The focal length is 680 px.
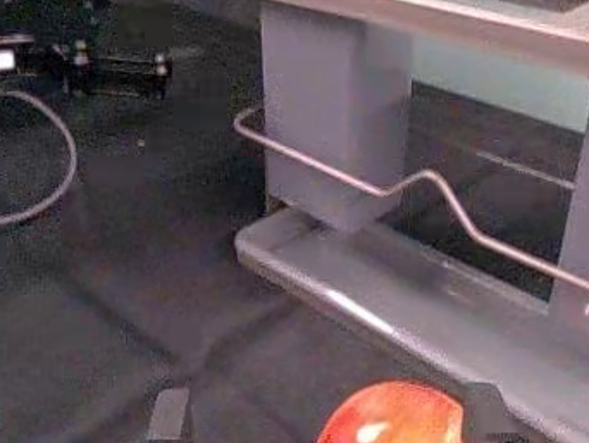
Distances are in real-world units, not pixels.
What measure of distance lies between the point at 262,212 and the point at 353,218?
108mm

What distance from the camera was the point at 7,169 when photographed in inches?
17.86

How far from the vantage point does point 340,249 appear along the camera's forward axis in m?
0.37

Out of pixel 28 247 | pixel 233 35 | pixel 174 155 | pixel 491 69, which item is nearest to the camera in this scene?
pixel 28 247

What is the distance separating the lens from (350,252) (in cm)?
37.1

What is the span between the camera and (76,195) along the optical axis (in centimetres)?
42.6

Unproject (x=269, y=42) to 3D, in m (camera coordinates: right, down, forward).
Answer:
(-0.011, -0.081, 0.301)

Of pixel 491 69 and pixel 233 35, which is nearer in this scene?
pixel 233 35

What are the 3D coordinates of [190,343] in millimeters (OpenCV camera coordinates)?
(-49, 57, 322)

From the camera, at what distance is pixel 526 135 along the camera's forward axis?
49.5 centimetres

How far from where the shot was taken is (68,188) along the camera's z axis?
1.414ft

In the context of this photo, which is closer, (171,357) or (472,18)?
(472,18)

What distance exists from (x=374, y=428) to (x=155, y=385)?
0.343 ft

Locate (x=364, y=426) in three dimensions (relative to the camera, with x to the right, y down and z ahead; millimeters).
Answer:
(24, 72, 247)

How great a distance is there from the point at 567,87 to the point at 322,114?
0.61 meters

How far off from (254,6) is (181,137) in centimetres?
51.8

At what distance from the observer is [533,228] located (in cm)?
40.6

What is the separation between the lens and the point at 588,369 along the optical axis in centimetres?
29.7

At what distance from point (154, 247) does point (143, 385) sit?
3.92 inches

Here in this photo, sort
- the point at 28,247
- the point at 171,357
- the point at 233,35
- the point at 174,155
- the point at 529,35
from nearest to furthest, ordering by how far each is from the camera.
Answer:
the point at 529,35 < the point at 171,357 < the point at 28,247 < the point at 174,155 < the point at 233,35

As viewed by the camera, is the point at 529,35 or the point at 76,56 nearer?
the point at 529,35

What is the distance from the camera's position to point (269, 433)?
0.923 ft

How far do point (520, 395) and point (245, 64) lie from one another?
1.350 feet
